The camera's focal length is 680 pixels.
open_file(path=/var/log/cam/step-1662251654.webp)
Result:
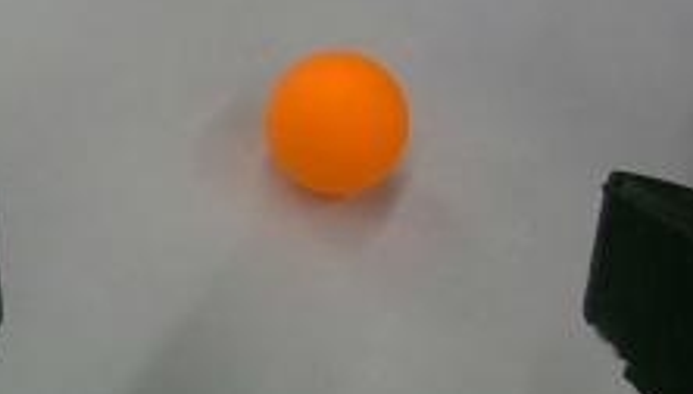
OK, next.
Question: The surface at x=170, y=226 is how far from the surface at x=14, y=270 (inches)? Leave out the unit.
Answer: 1.7

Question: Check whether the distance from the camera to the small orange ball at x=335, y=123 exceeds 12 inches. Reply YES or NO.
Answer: NO

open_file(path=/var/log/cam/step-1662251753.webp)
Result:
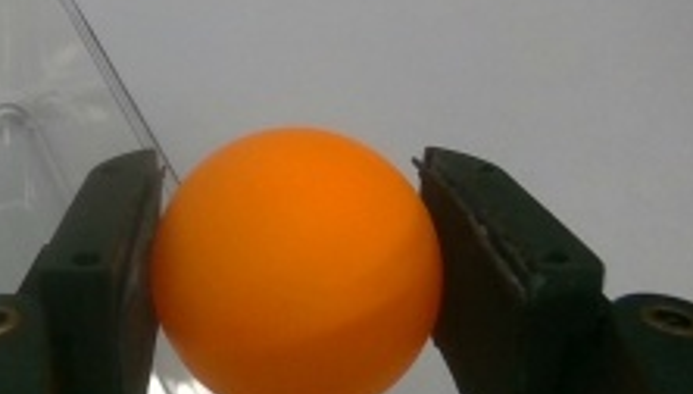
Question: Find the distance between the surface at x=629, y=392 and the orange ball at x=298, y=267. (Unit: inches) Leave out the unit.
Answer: 1.3

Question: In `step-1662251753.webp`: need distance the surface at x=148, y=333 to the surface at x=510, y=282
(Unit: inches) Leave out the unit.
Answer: 1.7

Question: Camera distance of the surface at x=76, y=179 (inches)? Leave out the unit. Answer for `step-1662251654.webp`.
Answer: 7.1

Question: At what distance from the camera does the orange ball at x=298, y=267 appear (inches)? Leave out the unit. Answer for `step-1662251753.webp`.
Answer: 2.9

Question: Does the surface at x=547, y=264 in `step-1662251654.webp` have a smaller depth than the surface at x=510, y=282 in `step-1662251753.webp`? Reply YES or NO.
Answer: NO

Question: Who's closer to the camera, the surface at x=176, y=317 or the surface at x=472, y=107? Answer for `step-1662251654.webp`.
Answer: surface at x=176, y=317

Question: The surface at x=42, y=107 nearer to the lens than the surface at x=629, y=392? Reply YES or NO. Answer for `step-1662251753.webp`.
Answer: NO

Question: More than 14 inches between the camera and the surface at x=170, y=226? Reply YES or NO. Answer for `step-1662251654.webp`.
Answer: NO

